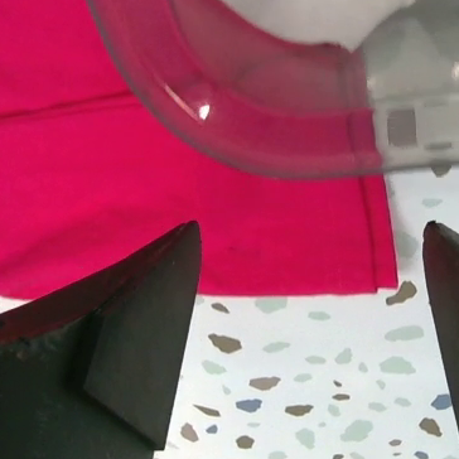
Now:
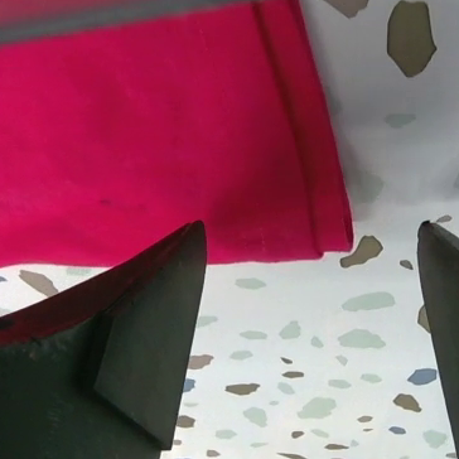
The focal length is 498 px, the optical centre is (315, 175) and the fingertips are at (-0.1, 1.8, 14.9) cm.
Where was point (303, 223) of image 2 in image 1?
[367, 266]
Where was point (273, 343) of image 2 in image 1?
[329, 367]
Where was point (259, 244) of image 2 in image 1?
[334, 280]
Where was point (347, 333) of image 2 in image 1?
[386, 360]
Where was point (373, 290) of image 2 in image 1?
[408, 324]
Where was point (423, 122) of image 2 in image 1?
[446, 204]
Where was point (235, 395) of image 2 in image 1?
[291, 416]
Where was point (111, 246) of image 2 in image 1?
[228, 283]
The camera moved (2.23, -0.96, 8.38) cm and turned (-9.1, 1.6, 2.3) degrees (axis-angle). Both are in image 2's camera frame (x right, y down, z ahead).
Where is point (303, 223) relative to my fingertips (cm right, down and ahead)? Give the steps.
Match in image 1: (367, 266)
Lens distortion: small
Corrected for the turn = (367, 266) rotated by (9.1, -1.6, -2.3) degrees = (354, 184)
Parallax in x = 354 - 303 = 51 px
Pixels from centre = 354 - 315 = 39 px
Depth = (focal length * move right - pixels from centre * move ahead) / parallax = (498 * 2.23 - 39 * 8.38) / 51 = (1110.54 - 326.82) / 51 = 783.72 / 51 = 15.4 cm
Right of the camera = (x - centre x) * depth / focal length = (303 - 315) * 15.4 / 498 = -0.4 cm
Down from the camera = (y - centre y) * depth / focal length = (223 - 175) * 15.4 / 498 = 1.5 cm
Offset = (right, down, depth) - fingertips = (-0.4, 1.5, 15.4) - (-0.1, 1.8, 14.9) = (-0.3, -0.3, 0.5) cm
Between the fingers? maybe
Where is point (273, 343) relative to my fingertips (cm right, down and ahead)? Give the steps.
Match in image 1: (329, 367)
Lens distortion: small
Corrected for the turn = (329, 367) rotated by (9.1, -1.6, -2.3) degrees = (321, 280)
Parallax in y = 280 - 343 = -63 px
Pixels from centre = 280 - 175 = 105 px
Depth = (focal length * move down - pixels from centre * move ahead) / parallax = (498 * (-0.96) - 105 * 8.38) / (-63) = (-478.08 - 879.9) / (-63) = -1357.98 / (-63) = 21.6 cm
Right of the camera = (x - centre x) * depth / focal length = (273 - 315) * 21.6 / 498 = -1.8 cm
Down from the camera = (y - centre y) * depth / focal length = (343 - 175) * 21.6 / 498 = 7.3 cm
Offset = (right, down, depth) - fingertips = (-1.8, 7.3, 21.6) - (-0.1, 1.8, 14.9) = (-1.7, 5.5, 6.7) cm
Between the fingers? no
